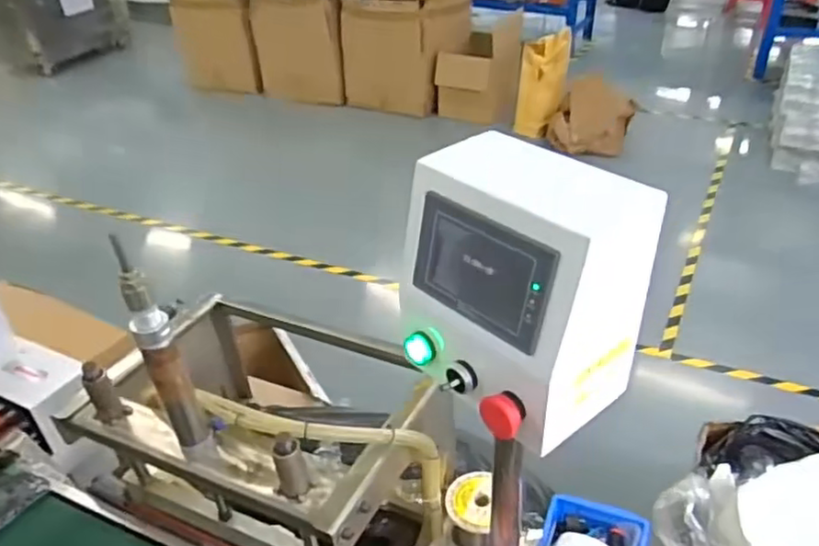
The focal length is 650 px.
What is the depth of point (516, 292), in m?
0.491
